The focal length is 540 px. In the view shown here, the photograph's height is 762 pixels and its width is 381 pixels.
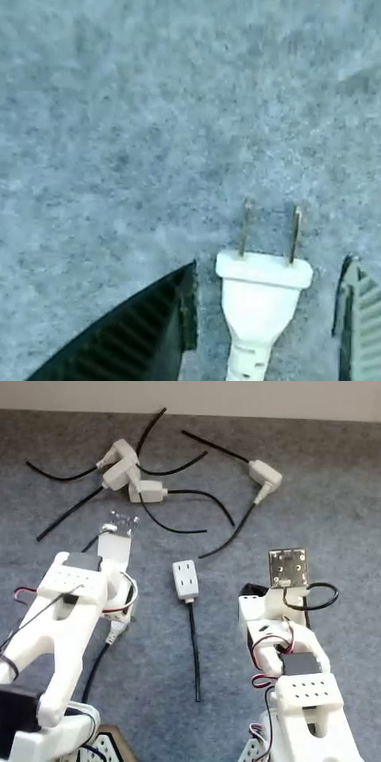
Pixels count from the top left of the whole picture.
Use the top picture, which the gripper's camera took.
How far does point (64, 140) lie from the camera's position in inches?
5.34

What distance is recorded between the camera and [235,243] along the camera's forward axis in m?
0.140

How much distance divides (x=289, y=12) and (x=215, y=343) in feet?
0.290

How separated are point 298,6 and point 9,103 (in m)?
0.071

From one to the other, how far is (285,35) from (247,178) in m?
0.035

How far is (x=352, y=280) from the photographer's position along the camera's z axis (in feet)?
0.379

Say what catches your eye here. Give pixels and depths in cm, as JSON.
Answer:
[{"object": "white two-prong plug", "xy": [262, 298], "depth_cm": 13.3}]

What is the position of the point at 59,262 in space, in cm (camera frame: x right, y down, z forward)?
(-3.5, 1.9, 14.7)

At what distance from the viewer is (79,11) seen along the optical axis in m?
0.126

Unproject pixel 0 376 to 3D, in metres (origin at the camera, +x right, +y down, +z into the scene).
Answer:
(-0.055, 0.054, 0.160)

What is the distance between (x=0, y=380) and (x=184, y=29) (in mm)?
112

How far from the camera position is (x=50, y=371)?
0.301 ft

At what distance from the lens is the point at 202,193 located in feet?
0.449

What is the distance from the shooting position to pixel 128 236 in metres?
0.142

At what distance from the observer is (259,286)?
133 mm

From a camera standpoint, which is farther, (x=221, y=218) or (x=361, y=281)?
(x=221, y=218)
